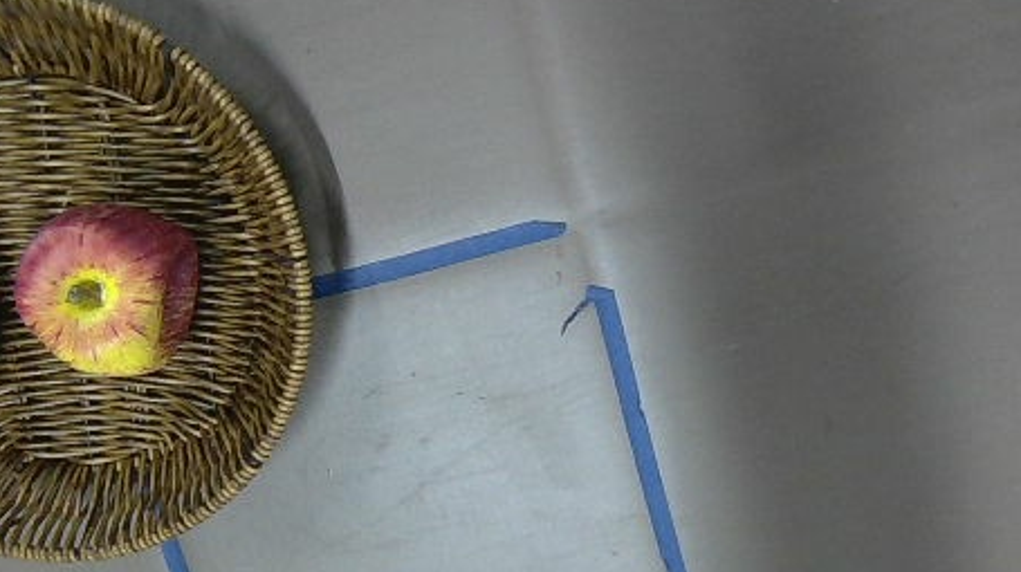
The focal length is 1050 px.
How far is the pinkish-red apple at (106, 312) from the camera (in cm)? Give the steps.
Real size ≈ 6.9 cm
Endpoints: (106, 205), (106, 373)
Size in pixels = 373 − 205 = 168 px
Distance = focal length × real size / size in pixels = 1050 × 6.9 / 168 = 43.1 cm
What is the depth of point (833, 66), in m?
0.445
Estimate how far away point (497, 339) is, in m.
0.479
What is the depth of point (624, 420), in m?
0.488
